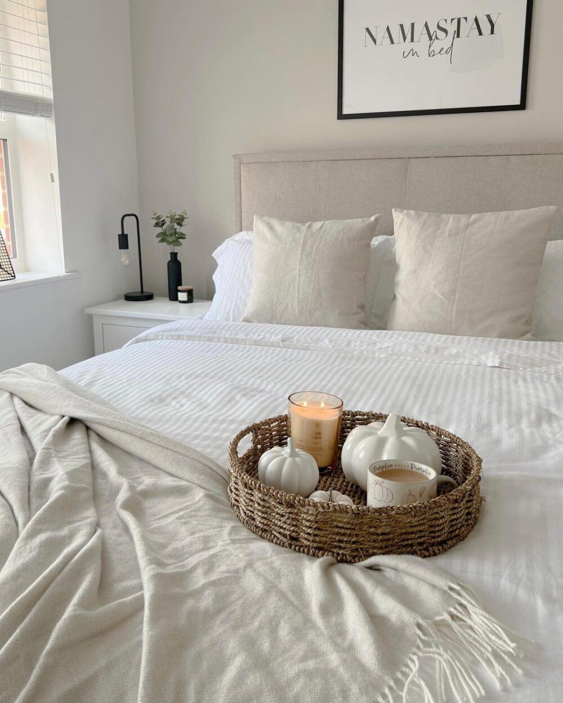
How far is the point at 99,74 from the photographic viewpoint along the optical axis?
301cm

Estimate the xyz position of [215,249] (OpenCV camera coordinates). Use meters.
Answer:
(-0.33, -0.51, 3.20)

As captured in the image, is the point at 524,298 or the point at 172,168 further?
the point at 172,168

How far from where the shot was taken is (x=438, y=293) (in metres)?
2.12

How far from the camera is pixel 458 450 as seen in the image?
109cm

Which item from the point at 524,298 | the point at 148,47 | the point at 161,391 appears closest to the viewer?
the point at 161,391

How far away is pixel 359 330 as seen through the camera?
7.01 ft

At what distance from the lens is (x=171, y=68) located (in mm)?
3131

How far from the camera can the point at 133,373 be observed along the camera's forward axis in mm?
1773

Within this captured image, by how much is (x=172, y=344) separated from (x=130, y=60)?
185cm

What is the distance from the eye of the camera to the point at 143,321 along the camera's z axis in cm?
295

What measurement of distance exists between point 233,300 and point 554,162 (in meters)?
1.34

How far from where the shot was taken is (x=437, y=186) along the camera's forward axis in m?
2.61

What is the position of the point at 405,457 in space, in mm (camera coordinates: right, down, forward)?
(194, 166, 1004)

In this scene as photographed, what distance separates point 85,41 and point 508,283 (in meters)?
2.19

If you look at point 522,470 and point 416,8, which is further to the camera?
point 416,8

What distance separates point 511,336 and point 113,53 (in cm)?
233

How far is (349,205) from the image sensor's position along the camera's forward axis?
2762 millimetres

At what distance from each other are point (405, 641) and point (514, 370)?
1.18 metres

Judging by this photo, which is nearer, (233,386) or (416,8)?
(233,386)

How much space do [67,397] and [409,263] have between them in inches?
51.2

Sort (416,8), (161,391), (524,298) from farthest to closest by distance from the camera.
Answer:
(416,8) → (524,298) → (161,391)

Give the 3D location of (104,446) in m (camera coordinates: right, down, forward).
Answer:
(-0.34, 0.18, 1.22)
